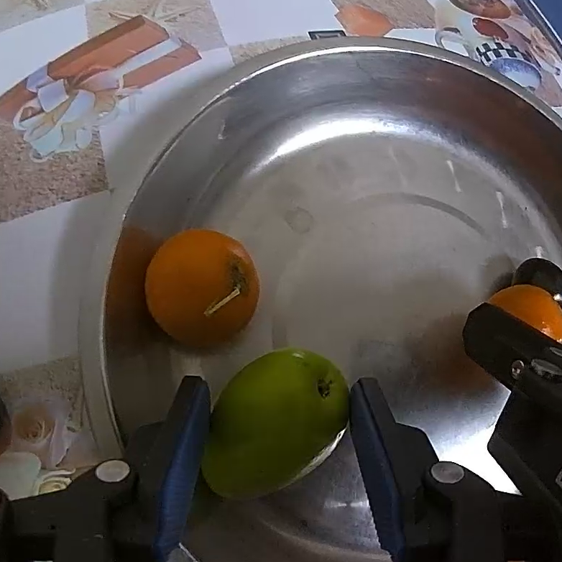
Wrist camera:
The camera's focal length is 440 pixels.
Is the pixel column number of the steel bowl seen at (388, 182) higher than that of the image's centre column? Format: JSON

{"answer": "yes"}

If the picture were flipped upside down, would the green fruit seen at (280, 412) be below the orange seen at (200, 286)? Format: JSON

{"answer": "no"}

